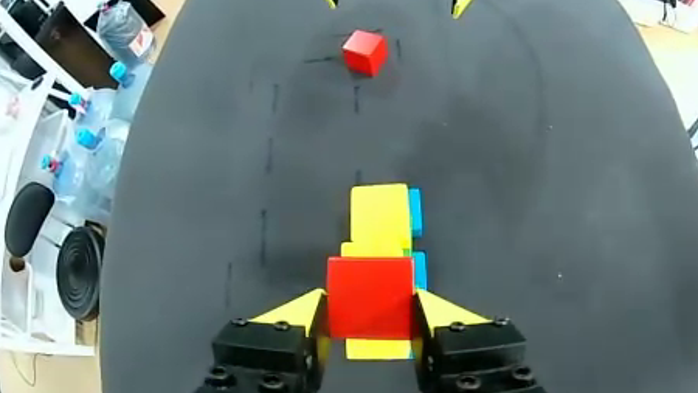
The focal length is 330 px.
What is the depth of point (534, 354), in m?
0.198
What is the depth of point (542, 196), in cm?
24.7
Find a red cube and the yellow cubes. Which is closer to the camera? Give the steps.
Red cube: pixel (369, 297), depth ≈ 11.7 cm
Yellow cubes: pixel (380, 215), depth ≈ 16.8 cm
Depths: 11.7 < 16.8
Closer: red cube
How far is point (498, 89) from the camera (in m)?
0.292
